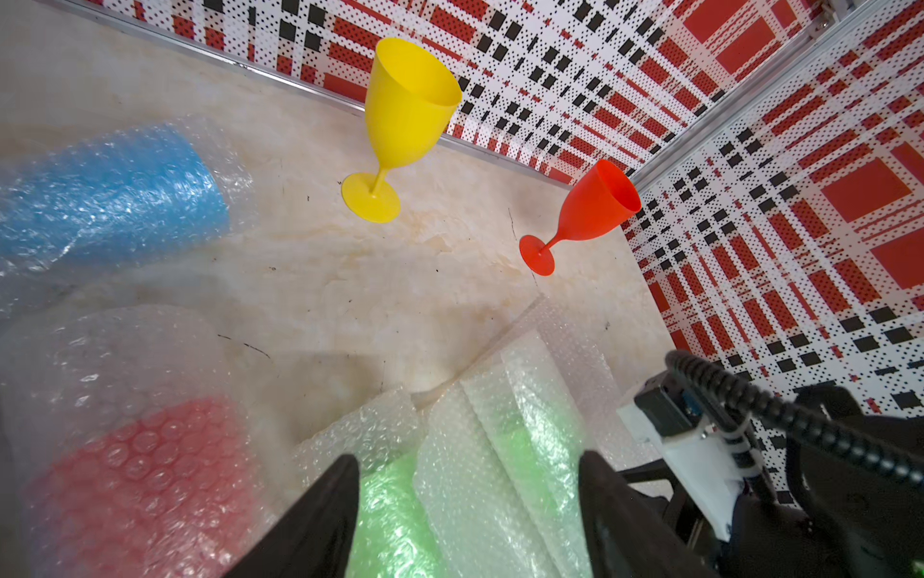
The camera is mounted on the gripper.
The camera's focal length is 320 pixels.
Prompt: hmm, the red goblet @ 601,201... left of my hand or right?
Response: For the red goblet @ 601,201, it's right.

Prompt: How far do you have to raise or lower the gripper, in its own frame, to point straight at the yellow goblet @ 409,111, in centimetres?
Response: It's 8.8 centimetres up.

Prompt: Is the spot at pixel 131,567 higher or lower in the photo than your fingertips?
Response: The spot at pixel 131,567 is lower in the photo.

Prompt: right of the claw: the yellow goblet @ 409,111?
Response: nope

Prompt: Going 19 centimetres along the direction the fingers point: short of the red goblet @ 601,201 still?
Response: yep

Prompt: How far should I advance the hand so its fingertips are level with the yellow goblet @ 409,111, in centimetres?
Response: 26.2 centimetres in the pointing direction.

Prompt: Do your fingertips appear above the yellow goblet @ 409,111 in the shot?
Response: Nope.

